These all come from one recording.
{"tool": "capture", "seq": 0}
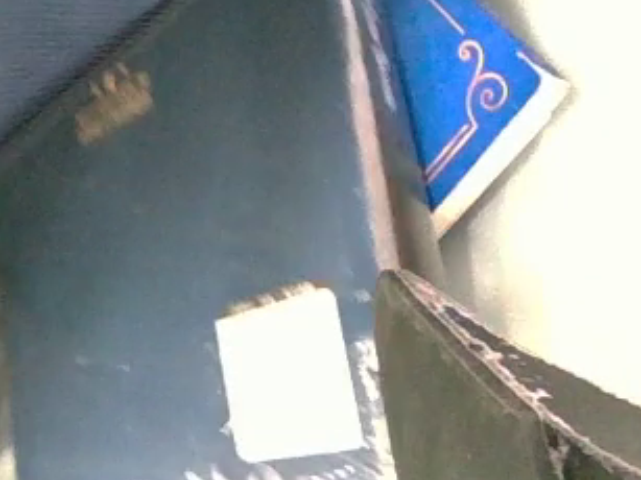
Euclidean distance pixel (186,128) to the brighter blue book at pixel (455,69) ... 0.060 metres.
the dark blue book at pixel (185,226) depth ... 0.191 metres.
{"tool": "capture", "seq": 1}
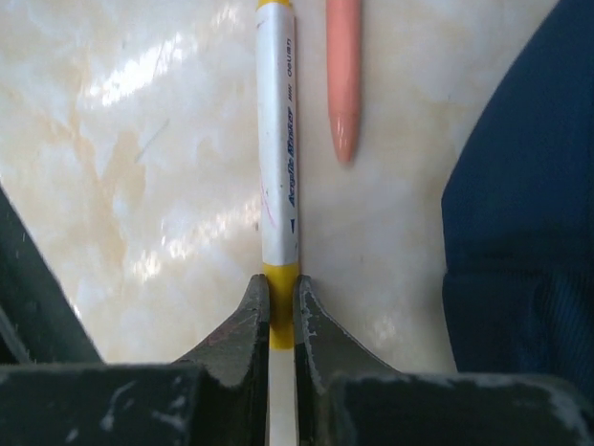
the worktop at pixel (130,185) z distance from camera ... 0.153 metres.
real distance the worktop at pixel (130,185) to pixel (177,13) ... 0.064 metres.
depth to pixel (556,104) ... 0.092 metres.
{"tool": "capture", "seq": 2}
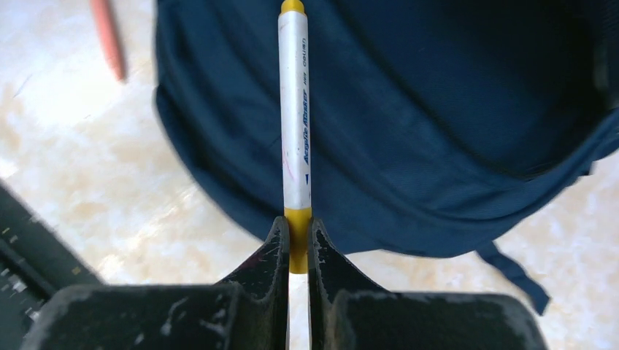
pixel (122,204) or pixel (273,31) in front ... Pixel (273,31).
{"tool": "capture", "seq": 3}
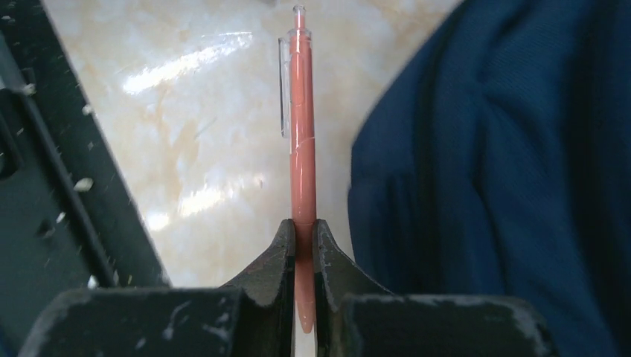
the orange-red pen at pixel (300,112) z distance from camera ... 0.128 metres.
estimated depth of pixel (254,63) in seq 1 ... 0.147 metres.
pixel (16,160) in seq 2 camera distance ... 0.240 metres.
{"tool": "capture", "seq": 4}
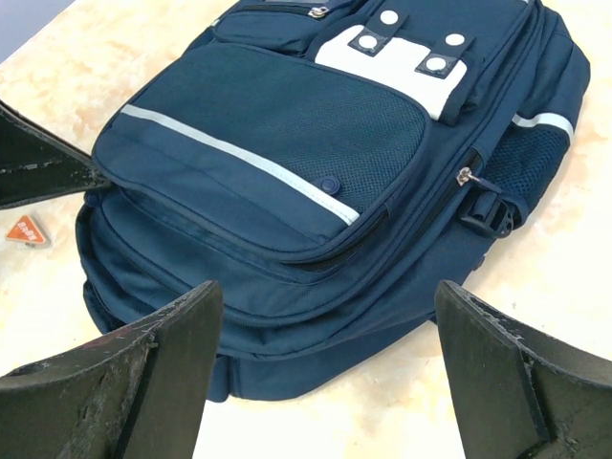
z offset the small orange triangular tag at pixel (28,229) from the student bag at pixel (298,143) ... 0.186 metres.
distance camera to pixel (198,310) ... 0.122 metres.
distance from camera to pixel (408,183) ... 0.254 metres.
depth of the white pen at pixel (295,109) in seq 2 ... 0.139 metres.
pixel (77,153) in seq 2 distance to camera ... 0.248 metres.
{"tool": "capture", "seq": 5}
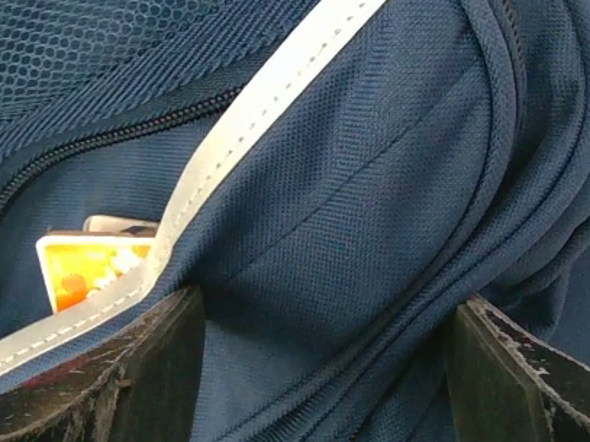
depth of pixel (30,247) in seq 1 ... 0.161 metres.
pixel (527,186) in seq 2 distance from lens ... 0.163 metres.
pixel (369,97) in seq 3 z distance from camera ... 0.211 metres.
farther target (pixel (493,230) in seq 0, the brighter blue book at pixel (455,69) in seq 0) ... Pixel (493,230) in seq 0.
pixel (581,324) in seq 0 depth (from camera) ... 0.218 metres.
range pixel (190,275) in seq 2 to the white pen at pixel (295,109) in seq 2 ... 0.195 metres.
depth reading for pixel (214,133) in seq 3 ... 0.204 metres.
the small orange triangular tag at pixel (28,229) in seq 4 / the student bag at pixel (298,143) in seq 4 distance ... 0.348 metres.
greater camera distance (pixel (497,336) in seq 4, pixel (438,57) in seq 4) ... Pixel (438,57) in seq 4.
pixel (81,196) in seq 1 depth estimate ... 0.154 metres.
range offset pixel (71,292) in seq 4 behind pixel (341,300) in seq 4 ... 0.172 metres.
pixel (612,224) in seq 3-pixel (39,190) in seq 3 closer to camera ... Pixel (612,224) in seq 3.
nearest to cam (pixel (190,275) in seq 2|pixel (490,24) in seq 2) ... Pixel (490,24) in seq 2.
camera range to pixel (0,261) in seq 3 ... 0.192 metres.
